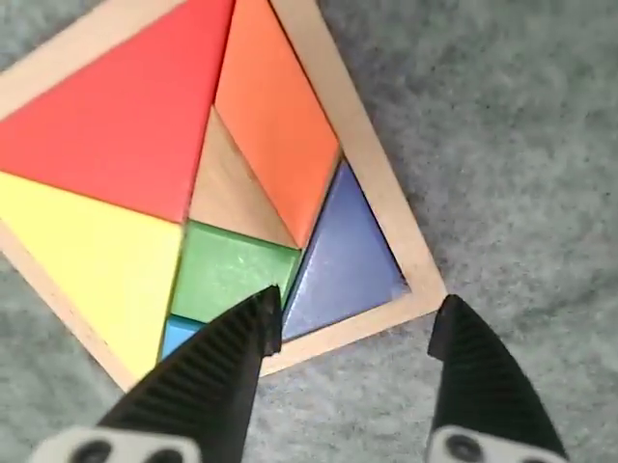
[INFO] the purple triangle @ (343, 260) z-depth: 14 cm.
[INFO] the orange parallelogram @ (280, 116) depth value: 12 cm.
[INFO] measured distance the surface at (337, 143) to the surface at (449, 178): 4 cm.
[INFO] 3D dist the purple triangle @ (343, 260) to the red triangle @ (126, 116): 8 cm.
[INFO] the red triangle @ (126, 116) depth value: 13 cm.
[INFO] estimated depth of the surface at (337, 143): 13 cm.
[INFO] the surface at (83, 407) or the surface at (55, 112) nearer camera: The surface at (55, 112).
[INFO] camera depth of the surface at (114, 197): 14 cm.
